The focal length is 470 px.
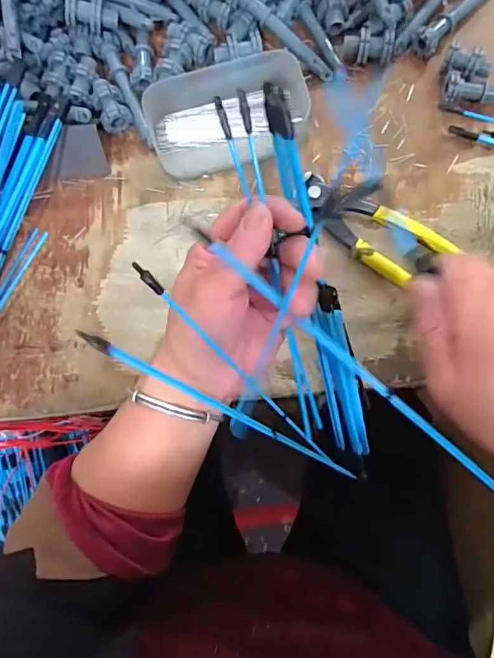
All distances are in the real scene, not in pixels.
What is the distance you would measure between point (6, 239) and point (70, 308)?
0.065m

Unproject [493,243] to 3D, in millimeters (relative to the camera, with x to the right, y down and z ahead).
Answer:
(188, -65, 358)

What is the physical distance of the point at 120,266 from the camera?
374 mm

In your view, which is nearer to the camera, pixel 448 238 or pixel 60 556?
pixel 60 556

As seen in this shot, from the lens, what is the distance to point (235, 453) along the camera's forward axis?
112.6 cm

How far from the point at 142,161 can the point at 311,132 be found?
0.137 m

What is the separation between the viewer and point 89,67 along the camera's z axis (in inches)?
15.00

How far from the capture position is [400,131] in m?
0.377

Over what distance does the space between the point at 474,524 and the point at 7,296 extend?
0.510 metres

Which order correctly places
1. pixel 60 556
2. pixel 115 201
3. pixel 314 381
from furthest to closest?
1. pixel 115 201
2. pixel 314 381
3. pixel 60 556

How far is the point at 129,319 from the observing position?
37.0 cm

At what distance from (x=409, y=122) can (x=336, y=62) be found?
0.255 ft

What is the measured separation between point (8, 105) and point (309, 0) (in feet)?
0.805

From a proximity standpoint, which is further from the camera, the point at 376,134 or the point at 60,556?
the point at 376,134

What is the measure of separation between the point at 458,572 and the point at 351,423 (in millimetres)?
273

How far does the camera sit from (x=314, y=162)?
37.5 cm

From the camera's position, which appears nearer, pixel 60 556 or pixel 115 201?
pixel 60 556

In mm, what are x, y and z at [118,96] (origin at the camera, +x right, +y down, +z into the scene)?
(-100, -181, 380)

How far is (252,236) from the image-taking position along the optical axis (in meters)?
0.241

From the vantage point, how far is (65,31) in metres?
0.393

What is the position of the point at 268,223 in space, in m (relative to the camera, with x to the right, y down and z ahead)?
(0.011, -0.053, 0.241)

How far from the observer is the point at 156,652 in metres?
0.239

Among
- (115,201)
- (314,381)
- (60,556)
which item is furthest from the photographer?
(115,201)
